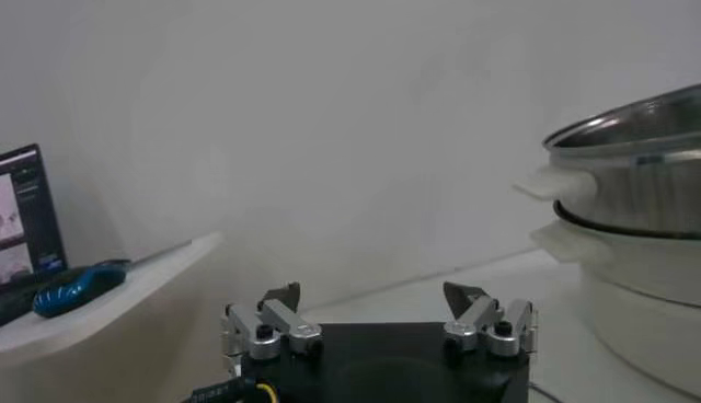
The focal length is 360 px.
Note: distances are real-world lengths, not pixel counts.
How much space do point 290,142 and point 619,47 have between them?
0.565 m

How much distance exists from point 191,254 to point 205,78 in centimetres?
32.0

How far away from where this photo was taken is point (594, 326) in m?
0.368

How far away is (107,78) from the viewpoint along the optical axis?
2.182 feet

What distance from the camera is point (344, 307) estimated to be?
672 millimetres

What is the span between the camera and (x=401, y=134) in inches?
25.01

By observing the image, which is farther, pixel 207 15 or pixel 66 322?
pixel 207 15

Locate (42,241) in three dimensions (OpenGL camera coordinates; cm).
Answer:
(-59.0, -6.5, -68.4)

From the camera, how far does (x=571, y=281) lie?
50.3cm

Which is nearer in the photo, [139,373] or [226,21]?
[226,21]

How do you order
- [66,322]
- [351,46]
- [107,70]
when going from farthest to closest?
[107,70] > [351,46] > [66,322]

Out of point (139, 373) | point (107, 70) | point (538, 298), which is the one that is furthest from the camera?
point (139, 373)

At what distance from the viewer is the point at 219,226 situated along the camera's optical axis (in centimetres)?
69.9

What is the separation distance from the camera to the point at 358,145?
0.645 metres

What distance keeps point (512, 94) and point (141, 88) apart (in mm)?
661

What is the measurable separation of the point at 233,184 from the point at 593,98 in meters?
0.644

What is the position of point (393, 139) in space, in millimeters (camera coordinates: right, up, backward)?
(76, 119, -638)

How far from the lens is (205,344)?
755 millimetres

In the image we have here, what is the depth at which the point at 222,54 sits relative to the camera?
63.6 cm

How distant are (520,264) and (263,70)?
1.823ft

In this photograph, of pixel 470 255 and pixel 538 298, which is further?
pixel 470 255

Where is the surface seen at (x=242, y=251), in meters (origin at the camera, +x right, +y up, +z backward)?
(-0.211, -0.086, -0.705)

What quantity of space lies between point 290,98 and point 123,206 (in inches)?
15.77
